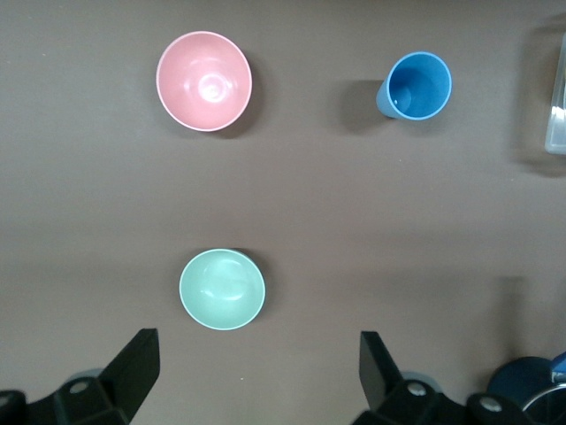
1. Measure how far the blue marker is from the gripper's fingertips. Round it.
There isn't a blue marker in this view.
